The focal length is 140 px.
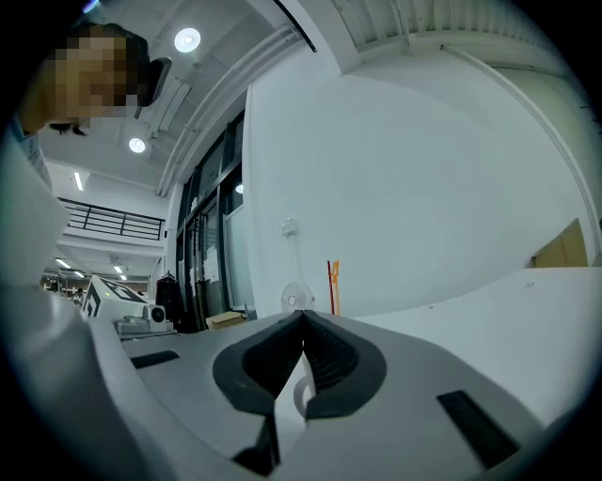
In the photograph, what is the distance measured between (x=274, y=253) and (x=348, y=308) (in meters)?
0.507

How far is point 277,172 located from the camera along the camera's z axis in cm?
92.0

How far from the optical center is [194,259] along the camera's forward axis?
6.780ft

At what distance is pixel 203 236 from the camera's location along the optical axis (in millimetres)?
2131

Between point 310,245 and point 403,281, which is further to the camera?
point 310,245

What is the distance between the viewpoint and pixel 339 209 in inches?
26.11

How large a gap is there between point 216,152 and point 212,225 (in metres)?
2.080

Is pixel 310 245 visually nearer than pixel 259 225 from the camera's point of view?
Yes

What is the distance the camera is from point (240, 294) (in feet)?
4.840

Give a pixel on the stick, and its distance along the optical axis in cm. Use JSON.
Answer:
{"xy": [336, 286], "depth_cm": 62.2}

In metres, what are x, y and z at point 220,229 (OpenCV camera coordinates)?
(-1.081, -0.148, 1.728)

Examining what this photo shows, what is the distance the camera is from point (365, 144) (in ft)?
2.047

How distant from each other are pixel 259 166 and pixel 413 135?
1050mm

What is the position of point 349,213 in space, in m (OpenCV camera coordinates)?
(0.219, -0.126, 0.633)

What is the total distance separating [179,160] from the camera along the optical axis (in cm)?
301.1

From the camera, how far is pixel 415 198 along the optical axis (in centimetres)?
48.5

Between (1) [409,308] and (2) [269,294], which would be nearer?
(1) [409,308]

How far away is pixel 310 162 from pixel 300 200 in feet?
0.804
